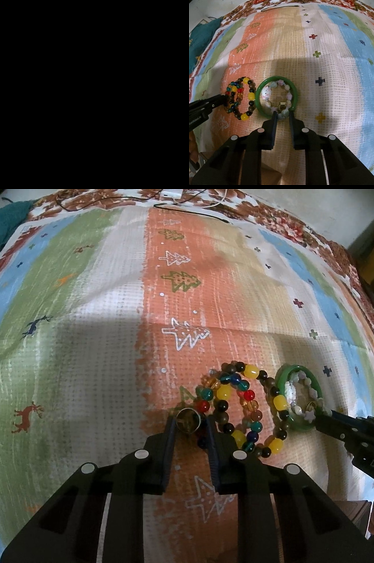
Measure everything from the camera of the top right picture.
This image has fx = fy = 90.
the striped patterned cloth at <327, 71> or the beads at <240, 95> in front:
the striped patterned cloth
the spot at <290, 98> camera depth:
5 in
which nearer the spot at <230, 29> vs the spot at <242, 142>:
the spot at <242, 142>
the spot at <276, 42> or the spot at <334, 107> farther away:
the spot at <276, 42>
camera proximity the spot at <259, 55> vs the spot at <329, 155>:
the spot at <329, 155>
